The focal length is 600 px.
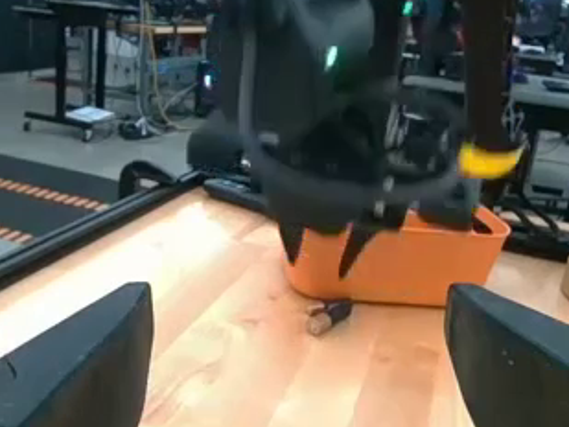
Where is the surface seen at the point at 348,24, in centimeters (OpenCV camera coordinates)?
(2.9, -8.6, 27.3)

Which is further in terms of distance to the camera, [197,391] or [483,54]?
[483,54]

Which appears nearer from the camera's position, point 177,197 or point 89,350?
point 89,350

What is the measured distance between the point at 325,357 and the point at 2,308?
0.252 metres

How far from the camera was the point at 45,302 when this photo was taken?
473 mm

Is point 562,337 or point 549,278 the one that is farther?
point 549,278

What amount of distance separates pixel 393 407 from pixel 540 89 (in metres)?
1.149

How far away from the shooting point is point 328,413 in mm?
383

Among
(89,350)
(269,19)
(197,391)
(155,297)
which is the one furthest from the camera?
(155,297)

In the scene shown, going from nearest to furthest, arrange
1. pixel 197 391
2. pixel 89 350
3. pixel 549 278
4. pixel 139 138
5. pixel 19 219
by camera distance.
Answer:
pixel 89 350 → pixel 197 391 → pixel 549 278 → pixel 19 219 → pixel 139 138

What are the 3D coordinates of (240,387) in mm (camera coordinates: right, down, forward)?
(-30, 116, 399)

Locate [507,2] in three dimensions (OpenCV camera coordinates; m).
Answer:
(0.184, -0.175, 0.501)

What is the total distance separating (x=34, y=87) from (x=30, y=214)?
257.7cm

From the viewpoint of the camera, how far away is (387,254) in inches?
20.39

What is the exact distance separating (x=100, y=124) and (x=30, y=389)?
194.80 inches

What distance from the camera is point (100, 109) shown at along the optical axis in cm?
485.3

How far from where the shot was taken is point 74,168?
4042mm

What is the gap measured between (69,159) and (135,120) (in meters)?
0.757

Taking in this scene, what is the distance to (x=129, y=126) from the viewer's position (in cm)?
476.3

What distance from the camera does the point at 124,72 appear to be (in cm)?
483.0

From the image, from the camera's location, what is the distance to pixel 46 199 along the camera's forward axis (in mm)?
3403

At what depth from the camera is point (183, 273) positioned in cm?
56.2

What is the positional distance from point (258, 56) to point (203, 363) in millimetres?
238
